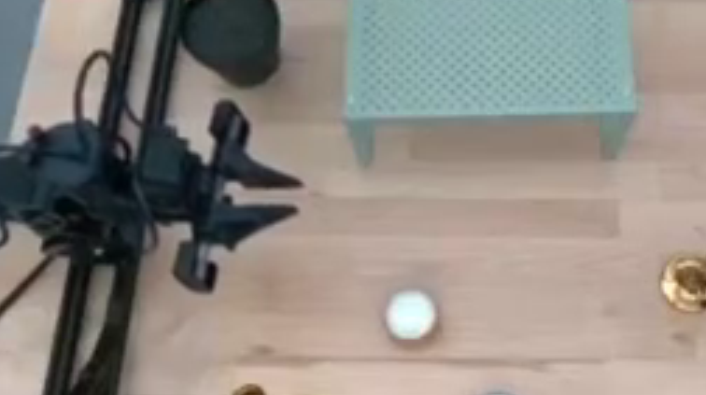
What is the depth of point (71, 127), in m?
0.786
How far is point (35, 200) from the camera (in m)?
0.844
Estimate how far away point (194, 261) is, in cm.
79.2
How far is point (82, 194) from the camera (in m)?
0.797
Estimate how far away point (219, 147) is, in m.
0.872
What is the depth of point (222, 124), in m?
0.853
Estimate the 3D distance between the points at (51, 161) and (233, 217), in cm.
16.2
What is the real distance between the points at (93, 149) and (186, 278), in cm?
13.8
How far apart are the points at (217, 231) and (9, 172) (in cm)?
21.9
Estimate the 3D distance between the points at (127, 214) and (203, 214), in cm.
8.2
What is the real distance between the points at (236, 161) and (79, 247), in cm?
21.7
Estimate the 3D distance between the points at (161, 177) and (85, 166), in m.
0.064
